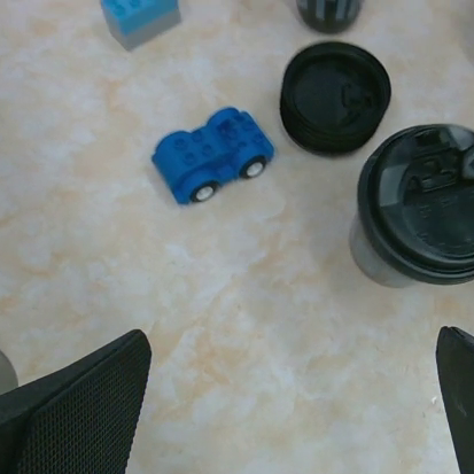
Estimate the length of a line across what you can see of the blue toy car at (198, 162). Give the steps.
Physical size ≈ 9.4 cm
Endpoints: (164, 179), (262, 131)
Size in pixels = sqrt((262 - 164)^2 + (179 - 131)^2) = 109 px
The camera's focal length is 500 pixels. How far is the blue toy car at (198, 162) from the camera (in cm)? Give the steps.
Depth = focal length * physical size / size in pixels = 500 * 9.4 / 109 = 43.1 cm
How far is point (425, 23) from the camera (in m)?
0.52
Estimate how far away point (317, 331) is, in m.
0.40
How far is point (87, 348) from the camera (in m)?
0.38
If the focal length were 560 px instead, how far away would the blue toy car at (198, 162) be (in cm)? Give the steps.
Depth = focal length * physical size / size in pixels = 560 * 9.4 / 109 = 48.3 cm
